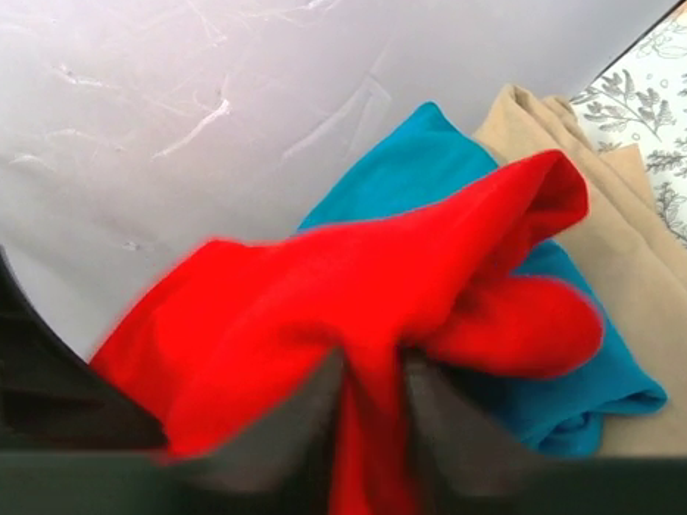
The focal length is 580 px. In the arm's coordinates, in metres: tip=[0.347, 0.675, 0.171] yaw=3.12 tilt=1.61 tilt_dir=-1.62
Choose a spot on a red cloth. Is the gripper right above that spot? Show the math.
Red cloth: pixel (505, 322)
Going straight down, the gripper lands at: (374, 359)
Error right in the image: about 0.032 m
Error up in the image: about 0.003 m
Image right, in the arm's axes = (cos(yaw), sin(yaw)) = (cos(3.12), sin(3.12)) = (-1.000, 0.022)
Image up, in the arm's axes = (-sin(yaw), cos(yaw)) = (-0.022, -1.000)
Move = error right * image right + error up * image up = 0.032 * (-1.000, 0.022) + 0.003 * (-0.022, -1.000) = (-0.032, -0.002) m
Goal = tip + move = (0.347, 0.675) + (-0.032, -0.002) = (0.315, 0.673) m
Distance to move = sqrt((-0.032)^2 + (-0.002)^2) = 0.032 m
Lined up (within 0.02 m)? 0.032 >= 0.02, so no
